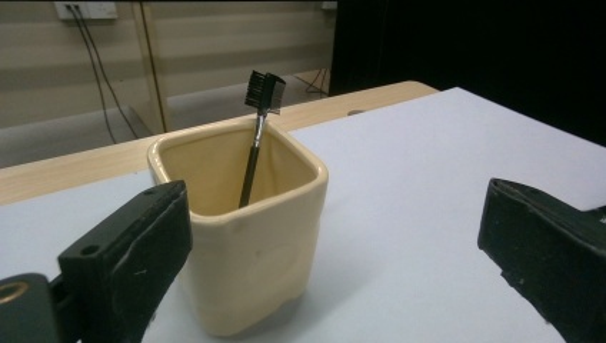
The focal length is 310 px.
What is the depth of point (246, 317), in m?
0.194
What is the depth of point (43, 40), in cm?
101.7
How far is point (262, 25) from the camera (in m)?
1.500
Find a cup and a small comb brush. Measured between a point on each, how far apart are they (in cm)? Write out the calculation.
Cup: at (239, 232), depth ~ 14.1 cm
Small comb brush: at (259, 129), depth ~ 20.3 cm
Difference across the image ~ 5.5 cm
Depth difference = 20.3 - 14.1 = 6.2 cm
Total distance = sqrt(difference across the image**2 + depth difference**2) = sqrt(5.5**2 + 6.2**2) = 8.3 cm
